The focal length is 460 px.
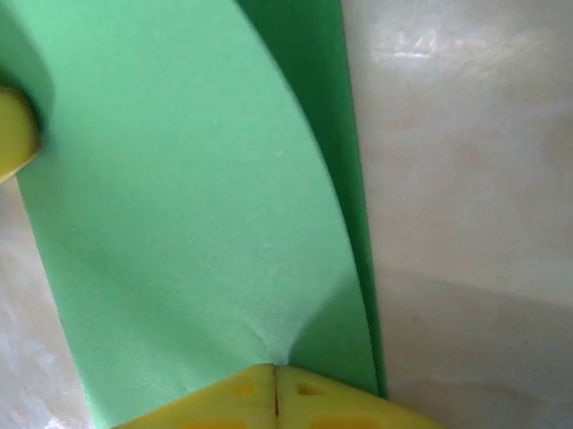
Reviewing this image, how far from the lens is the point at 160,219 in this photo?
92 millimetres

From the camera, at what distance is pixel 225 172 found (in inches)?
3.09

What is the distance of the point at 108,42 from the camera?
0.08 metres

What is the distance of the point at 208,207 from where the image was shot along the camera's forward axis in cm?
8.4

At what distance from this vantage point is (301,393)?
0.258 ft

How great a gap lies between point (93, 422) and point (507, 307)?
140 millimetres

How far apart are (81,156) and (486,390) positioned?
89mm

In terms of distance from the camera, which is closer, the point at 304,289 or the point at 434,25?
the point at 434,25

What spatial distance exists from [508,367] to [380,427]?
20 millimetres

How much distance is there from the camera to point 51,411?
169mm

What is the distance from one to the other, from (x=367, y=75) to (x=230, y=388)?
56 mm

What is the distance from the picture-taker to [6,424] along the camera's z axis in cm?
20.4

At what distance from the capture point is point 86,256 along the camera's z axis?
11.4cm

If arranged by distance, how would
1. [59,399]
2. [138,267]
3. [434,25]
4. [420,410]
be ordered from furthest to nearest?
[59,399] → [138,267] → [420,410] → [434,25]

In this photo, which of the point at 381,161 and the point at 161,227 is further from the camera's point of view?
the point at 161,227

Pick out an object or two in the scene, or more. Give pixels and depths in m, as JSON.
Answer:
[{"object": "paper", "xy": [178, 162], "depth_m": 0.083}]

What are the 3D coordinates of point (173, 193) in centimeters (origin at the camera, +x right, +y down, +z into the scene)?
(-2.1, -0.4, 8.7)

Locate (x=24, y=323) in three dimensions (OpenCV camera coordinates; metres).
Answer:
(-0.089, 0.037, 0.153)
